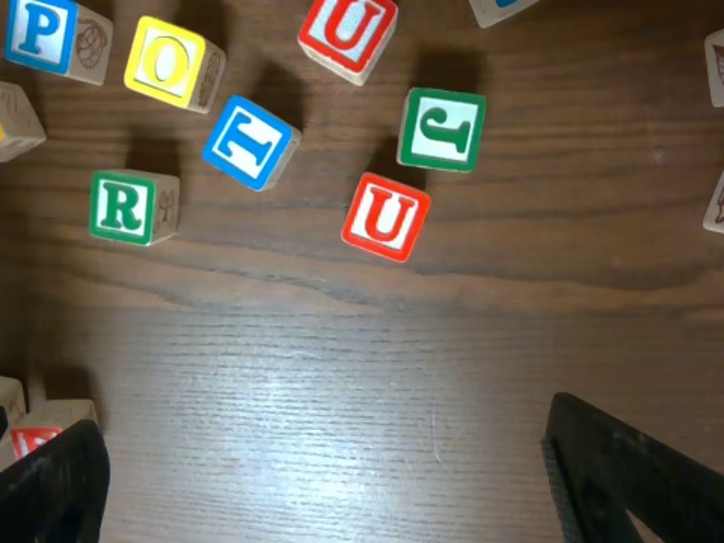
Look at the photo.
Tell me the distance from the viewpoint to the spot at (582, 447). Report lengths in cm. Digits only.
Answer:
8.5
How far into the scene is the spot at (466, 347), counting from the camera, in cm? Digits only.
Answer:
25.1
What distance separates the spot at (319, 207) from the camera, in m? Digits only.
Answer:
0.236
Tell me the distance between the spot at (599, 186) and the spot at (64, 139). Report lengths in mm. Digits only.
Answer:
258
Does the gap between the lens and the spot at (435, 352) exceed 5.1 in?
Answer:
yes
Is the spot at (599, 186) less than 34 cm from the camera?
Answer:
yes
